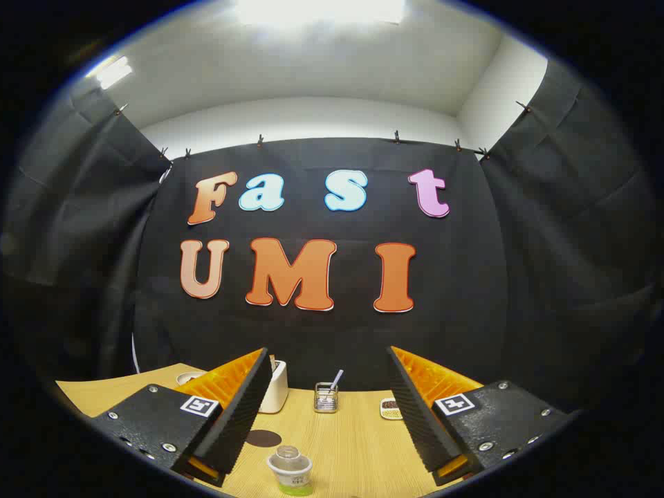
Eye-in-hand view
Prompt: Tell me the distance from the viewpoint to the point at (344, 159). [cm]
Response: about 103.0 cm

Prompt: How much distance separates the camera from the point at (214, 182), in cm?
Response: about 107.0 cm

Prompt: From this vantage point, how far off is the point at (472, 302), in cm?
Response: about 73.7 cm

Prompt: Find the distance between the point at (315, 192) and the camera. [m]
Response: about 0.957 m

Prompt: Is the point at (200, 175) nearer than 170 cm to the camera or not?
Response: yes

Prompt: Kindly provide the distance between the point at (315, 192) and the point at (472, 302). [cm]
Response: about 83.1 cm

